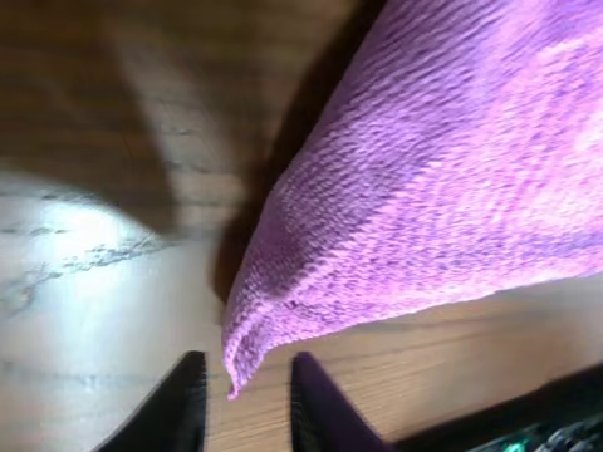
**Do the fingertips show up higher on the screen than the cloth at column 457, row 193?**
no

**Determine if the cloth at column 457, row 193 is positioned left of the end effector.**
no

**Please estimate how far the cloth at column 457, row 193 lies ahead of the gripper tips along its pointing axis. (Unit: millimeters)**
55

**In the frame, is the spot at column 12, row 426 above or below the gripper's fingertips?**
below

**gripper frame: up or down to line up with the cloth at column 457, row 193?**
up

